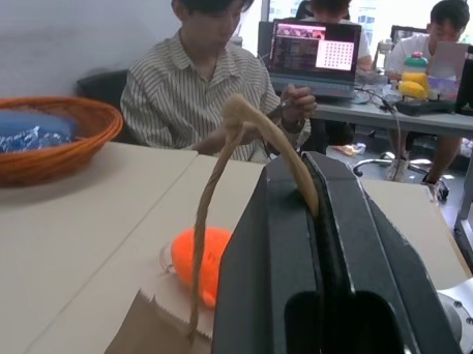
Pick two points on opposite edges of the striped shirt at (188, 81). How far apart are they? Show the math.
Physical span ≈ 25.6 cm
Opposite edges: (169, 39), (211, 130)
Span in the image = √((211 − 169)² + (130 − 39)²) = 100 px
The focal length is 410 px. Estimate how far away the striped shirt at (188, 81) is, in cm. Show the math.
Distance = focal length × physical span / span in the image = 410 × 25.6 / 100 = 105.0 cm
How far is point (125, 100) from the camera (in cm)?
103.7
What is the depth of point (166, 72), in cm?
101.9
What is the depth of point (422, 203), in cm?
65.6
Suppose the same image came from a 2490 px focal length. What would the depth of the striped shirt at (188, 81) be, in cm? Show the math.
Distance = focal length × physical span / span in the image = 2490 × 25.6 / 100 = 637.4 cm
